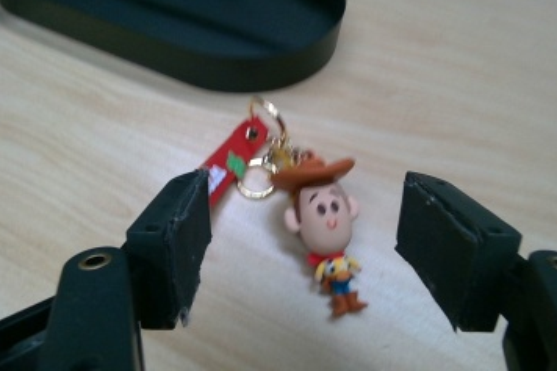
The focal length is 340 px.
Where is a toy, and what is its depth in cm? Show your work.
Position in the image: (319, 218)
Edges: (308, 157), (357, 310)
Size in pixels = √((357 - 308)² + (310 - 157)²) = 161 px
Physical size ≈ 7.2 cm
Distance from the camera = focal length × physical size / size in pixels = 340 × 7.2 / 161 = 15.2 cm
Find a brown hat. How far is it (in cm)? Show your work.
Position in the image: (312, 172)
Edges: (273, 182), (353, 161)
Size in pixels = √((353 - 273)² + (182 - 161)²) = 83 px
Physical size ≈ 3.9 cm
Distance from the camera = focal length × physical size / size in pixels = 340 × 3.9 / 83 = 16.0 cm
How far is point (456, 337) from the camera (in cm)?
14.8
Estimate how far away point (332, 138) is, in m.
0.207
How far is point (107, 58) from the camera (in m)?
0.233
